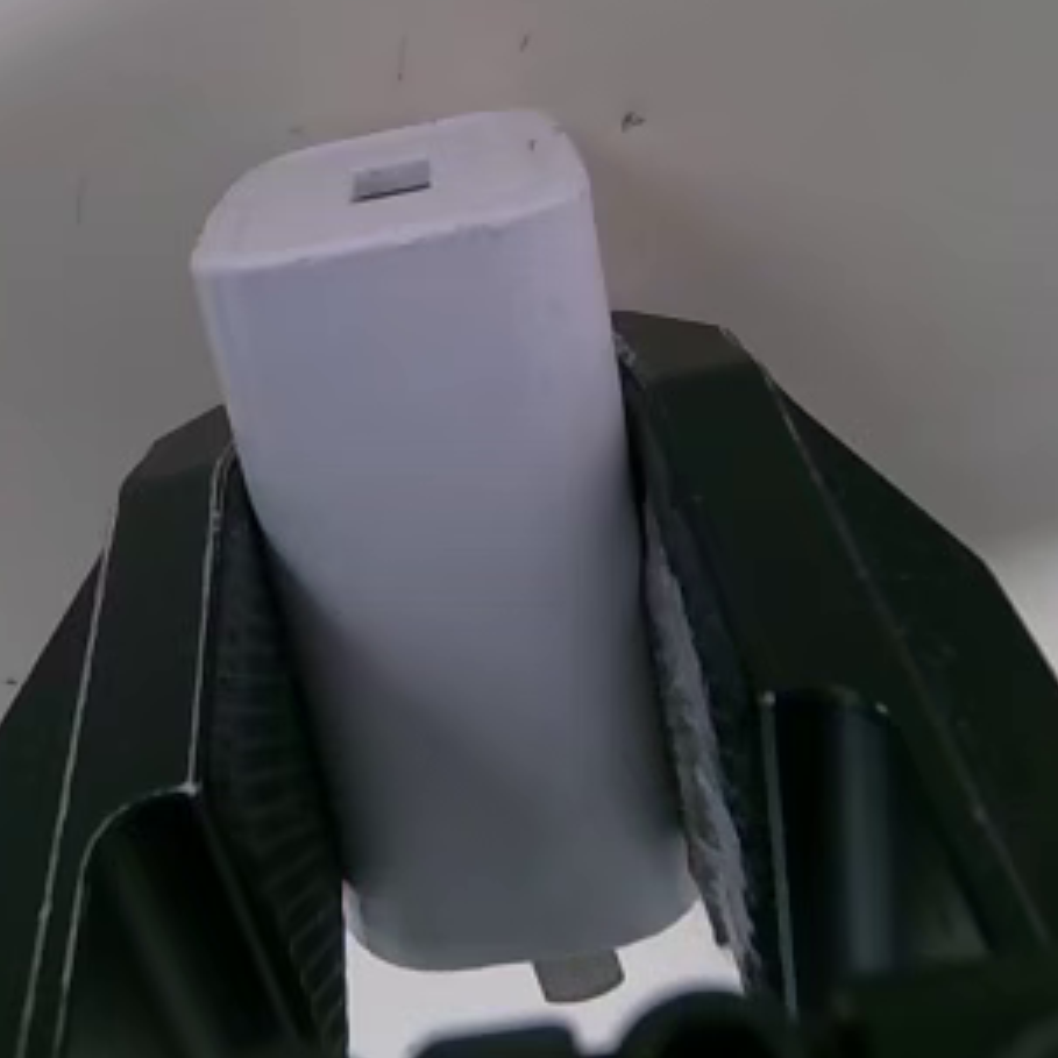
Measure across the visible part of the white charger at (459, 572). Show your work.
True span ≈ 5.3 cm
Opposite edges: (371, 133), (538, 965)
Span in the image = √((538 - 371)² + (965 - 133)²) = 849 px
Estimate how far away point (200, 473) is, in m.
0.082
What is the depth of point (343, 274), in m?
0.073
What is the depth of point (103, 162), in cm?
10.2
